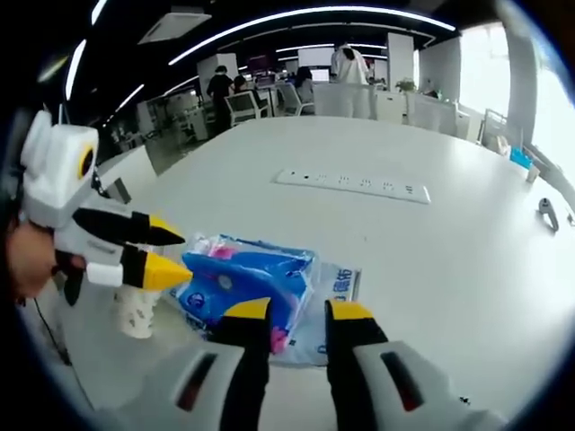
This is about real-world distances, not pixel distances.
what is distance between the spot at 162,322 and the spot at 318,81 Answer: It's about 3215 millimeters.
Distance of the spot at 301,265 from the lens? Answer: Approximately 185 millimeters.
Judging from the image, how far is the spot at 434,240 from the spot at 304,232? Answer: It's about 190 millimeters.
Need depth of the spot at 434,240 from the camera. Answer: Roughly 213 millimeters from the viewpoint.
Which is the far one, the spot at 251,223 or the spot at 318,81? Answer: the spot at 318,81
